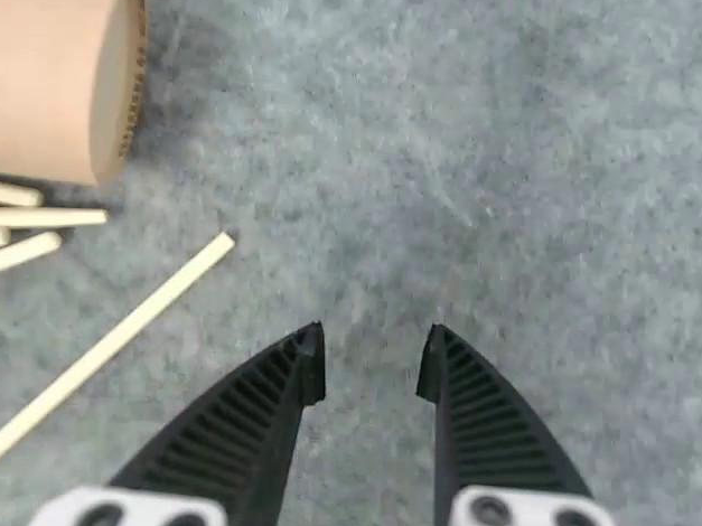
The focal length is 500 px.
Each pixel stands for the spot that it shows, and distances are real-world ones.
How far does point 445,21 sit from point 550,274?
0.091 m

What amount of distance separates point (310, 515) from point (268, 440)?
0.077 m

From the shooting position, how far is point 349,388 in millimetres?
158

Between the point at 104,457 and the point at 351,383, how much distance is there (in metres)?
0.075

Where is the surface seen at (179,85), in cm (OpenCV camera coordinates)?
(-5.3, -5.5, 15.9)

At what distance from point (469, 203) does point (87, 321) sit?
0.406ft

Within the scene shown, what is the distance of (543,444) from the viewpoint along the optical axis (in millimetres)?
90

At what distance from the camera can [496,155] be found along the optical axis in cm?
16.7

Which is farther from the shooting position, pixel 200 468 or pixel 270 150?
pixel 270 150

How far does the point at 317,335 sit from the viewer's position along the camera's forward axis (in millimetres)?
128

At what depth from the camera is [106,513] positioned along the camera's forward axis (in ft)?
0.238

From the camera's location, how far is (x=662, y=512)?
0.166 meters

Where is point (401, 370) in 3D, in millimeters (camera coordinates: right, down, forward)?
(16, 34, 160)

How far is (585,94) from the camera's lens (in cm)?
17.1

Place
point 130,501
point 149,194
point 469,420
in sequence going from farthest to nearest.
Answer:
1. point 149,194
2. point 469,420
3. point 130,501

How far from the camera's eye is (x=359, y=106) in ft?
0.536

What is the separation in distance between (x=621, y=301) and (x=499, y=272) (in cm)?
4.3

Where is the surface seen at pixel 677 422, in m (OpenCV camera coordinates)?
(0.110, 0.054, 0.168)

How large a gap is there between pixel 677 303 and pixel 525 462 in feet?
0.391

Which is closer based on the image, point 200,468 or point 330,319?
point 200,468

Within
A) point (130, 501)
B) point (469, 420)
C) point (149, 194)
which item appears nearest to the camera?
point (130, 501)

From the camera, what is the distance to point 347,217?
0.530ft

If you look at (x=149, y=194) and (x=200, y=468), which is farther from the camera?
(x=149, y=194)
